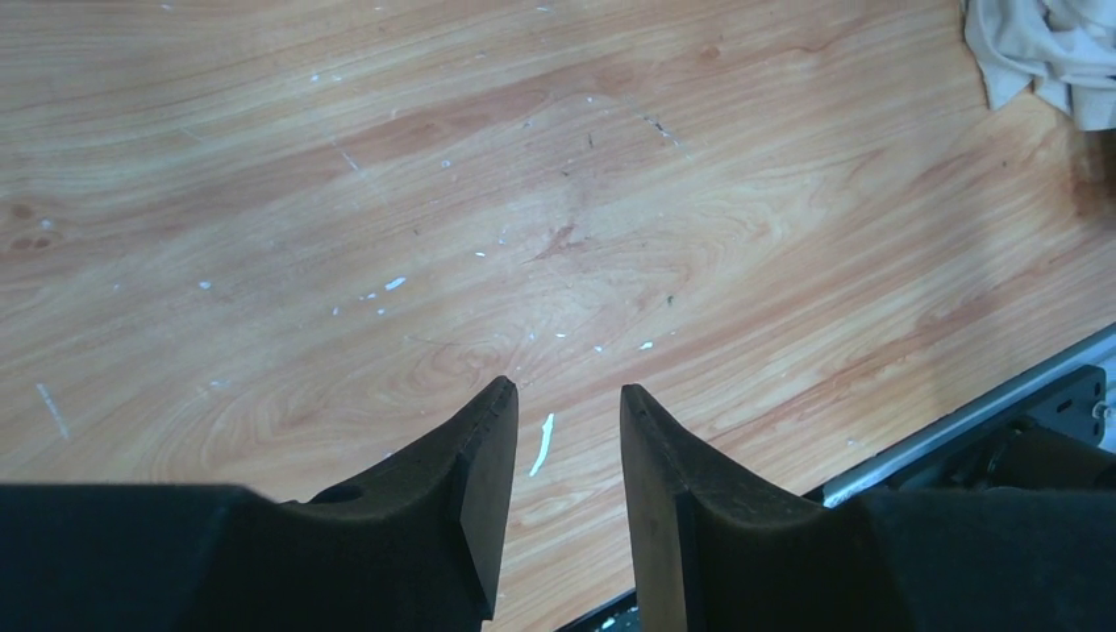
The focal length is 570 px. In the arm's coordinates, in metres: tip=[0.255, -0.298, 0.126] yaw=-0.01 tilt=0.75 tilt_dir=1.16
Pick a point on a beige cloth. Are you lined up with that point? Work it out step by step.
Beige cloth: at (1040, 54)
Spot straight below the gripper: (481, 314)
Offset right in the picture ≈ 0.296 m
Offset up in the picture ≈ 0.132 m
Picture right, in the arm's axes = (cos(yaw), sin(yaw)) = (cos(-0.01), sin(-0.01)) = (1.000, -0.010)
Picture up, in the arm's axes = (-sin(yaw), cos(yaw)) = (0.010, 1.000)
Move = offset right × picture right + offset up × picture up = 0.296 × (1.000, -0.010) + 0.132 × (0.010, 1.000) = (0.297, 0.129) m
New position = tip + move = (0.255, -0.298) + (0.297, 0.129) = (0.552, -0.169) m
Distance to move = √(0.297² + 0.129²) = 0.324 m
Lined up (within 0.02 m)? 0.324 ≥ 0.02, so no
